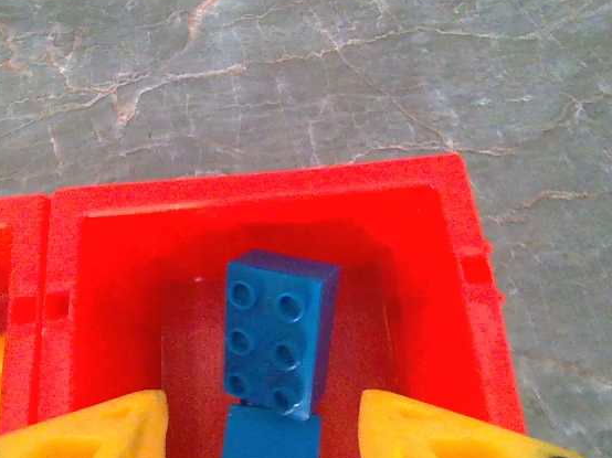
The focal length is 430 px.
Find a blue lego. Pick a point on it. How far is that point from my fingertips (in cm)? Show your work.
Where the fingertips would meet: at (264, 411), depth ≈ 9.3 cm
Blue lego: at (282, 296), depth ≈ 12.8 cm
Ahead = object depth - fingertip depth = 12.8 - 9.3 = 3.5 cm
Right of the fingertips ≈ 0.5 cm
Down from the fingertips ≈ -2.1 cm
Straight-line distance = √(ahead² + right² + down²) = √(3.5² + 0.5² + (-2.1)²) = 4.1 cm
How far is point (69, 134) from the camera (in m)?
0.225
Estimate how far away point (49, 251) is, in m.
0.119
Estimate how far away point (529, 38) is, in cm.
22.8
